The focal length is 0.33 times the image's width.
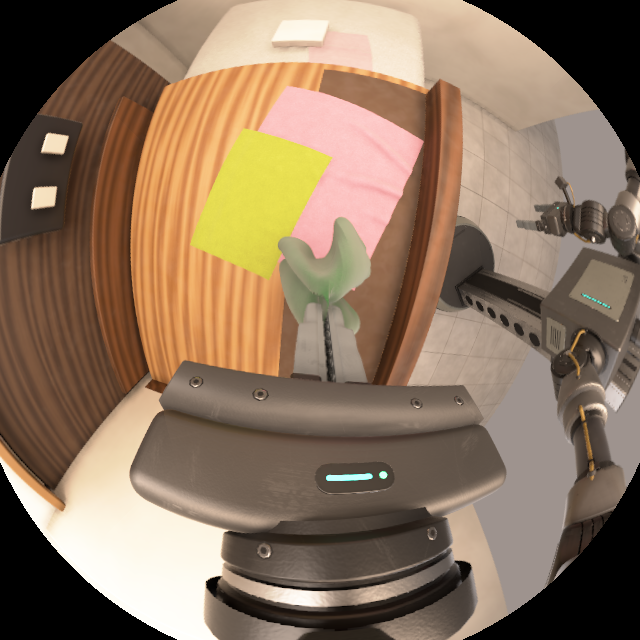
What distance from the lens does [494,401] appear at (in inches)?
66.04

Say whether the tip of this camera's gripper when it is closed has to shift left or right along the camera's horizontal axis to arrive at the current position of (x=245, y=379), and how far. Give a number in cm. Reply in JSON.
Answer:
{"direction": "left", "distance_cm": 2.4}

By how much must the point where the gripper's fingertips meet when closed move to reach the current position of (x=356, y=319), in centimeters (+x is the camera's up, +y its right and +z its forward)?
(-0.2, 5.1, 14.7)

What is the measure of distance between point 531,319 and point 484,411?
6.457ft

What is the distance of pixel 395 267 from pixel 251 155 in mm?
440

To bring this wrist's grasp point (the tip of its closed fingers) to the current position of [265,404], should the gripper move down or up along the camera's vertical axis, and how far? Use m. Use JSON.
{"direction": "down", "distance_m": 0.026}

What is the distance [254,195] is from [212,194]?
0.112 meters

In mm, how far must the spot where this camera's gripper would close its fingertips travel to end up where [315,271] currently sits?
40

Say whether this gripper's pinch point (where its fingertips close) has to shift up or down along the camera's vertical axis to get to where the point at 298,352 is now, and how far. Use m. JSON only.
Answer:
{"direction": "down", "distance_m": 0.018}

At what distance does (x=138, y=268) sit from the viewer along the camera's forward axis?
463 mm

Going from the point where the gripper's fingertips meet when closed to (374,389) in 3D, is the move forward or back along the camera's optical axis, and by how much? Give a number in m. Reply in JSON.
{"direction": "back", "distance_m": 0.087}

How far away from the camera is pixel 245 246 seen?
1.491 ft

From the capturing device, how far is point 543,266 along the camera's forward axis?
1.107 m

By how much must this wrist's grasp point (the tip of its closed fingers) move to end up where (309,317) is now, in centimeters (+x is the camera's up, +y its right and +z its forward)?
(-0.1, -0.8, -2.5)

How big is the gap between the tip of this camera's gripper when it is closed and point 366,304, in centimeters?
37.6

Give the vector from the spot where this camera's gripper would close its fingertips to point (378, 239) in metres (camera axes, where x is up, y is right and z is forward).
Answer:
(0.182, 0.133, 0.296)

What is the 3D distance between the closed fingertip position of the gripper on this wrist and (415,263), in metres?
0.364

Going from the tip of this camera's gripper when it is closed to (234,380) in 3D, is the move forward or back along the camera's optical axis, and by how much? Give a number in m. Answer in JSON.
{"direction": "back", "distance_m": 0.093}

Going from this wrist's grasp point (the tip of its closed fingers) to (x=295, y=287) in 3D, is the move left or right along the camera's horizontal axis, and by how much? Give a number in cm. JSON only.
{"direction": "left", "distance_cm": 2.6}

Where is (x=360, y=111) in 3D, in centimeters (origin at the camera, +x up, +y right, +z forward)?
(49.9, 9.7, 32.2)
